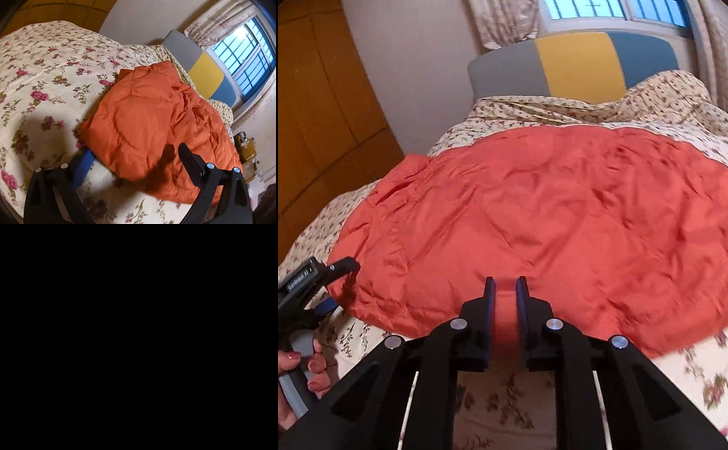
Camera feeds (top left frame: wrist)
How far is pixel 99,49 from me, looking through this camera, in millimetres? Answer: Approx. 266 mm
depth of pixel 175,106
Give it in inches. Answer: Approx. 6.0 in
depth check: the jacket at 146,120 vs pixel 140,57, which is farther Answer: Pixel 140,57
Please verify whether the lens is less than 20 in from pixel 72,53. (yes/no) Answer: Yes
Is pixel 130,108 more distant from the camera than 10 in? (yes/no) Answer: No
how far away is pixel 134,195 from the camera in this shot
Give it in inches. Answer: Approx. 3.7 in
